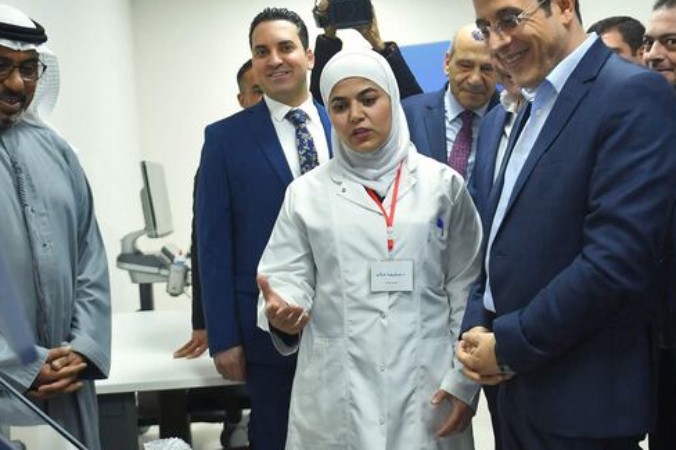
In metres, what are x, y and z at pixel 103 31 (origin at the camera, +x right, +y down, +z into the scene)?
(-1.45, -1.20, 4.66)

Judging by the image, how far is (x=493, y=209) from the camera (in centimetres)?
155

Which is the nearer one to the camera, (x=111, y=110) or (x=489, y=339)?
(x=489, y=339)

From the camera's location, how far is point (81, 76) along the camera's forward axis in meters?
3.98

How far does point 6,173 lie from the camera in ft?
5.62

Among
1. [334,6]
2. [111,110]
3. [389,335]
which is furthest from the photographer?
[111,110]

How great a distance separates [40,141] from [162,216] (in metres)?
1.30

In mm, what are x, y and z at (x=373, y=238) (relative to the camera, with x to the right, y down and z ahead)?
(84, 33, 1704)

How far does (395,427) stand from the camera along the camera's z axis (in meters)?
1.64

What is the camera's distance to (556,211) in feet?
4.43

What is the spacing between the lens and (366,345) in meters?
1.66

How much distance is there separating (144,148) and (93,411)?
422 centimetres

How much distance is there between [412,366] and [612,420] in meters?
0.48

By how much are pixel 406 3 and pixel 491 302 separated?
4992 millimetres

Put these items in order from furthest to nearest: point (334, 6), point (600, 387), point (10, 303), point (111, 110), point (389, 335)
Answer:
point (111, 110)
point (334, 6)
point (389, 335)
point (600, 387)
point (10, 303)

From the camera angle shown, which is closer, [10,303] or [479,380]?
[10,303]

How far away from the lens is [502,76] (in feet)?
6.34

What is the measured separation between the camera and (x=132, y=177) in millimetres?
5377

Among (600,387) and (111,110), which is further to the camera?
(111,110)

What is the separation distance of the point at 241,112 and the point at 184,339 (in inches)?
36.3

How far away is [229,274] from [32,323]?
22.1 inches

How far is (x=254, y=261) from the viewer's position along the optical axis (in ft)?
7.02

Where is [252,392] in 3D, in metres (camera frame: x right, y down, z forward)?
(-0.24, 0.48, 2.13)
